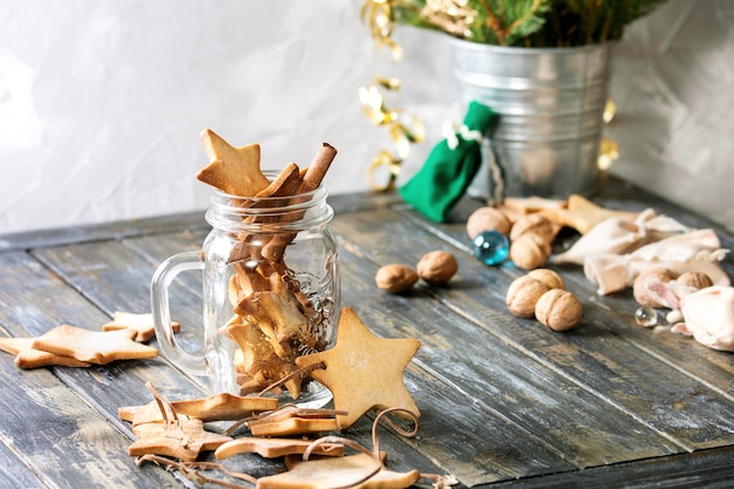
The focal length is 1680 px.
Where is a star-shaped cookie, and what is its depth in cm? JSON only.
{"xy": [94, 345], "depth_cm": 105.8}
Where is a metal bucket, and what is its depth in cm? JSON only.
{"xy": [537, 114], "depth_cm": 133.0}
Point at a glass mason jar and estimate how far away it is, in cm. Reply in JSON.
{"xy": [259, 294], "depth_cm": 95.7}
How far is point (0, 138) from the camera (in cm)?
136.6
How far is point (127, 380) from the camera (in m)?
1.035
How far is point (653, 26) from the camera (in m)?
1.460
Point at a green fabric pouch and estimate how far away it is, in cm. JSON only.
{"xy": [449, 167], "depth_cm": 133.1}
